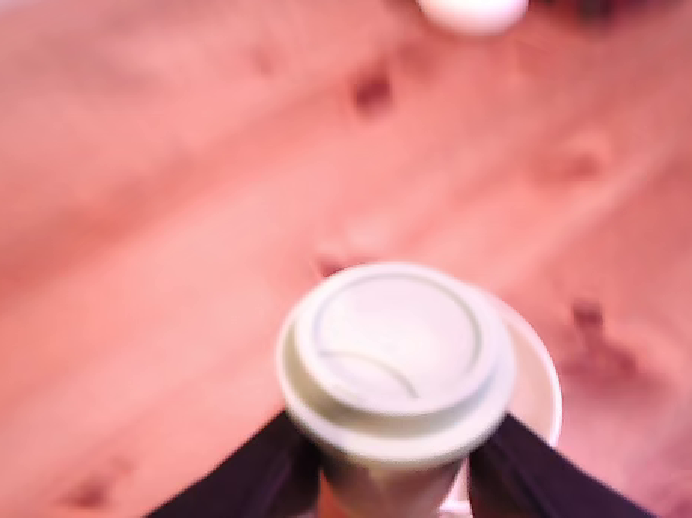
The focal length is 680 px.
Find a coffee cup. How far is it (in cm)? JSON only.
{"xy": [398, 369], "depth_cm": 9.6}
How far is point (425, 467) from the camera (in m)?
0.096
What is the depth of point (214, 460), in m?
0.284
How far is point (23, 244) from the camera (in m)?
0.337
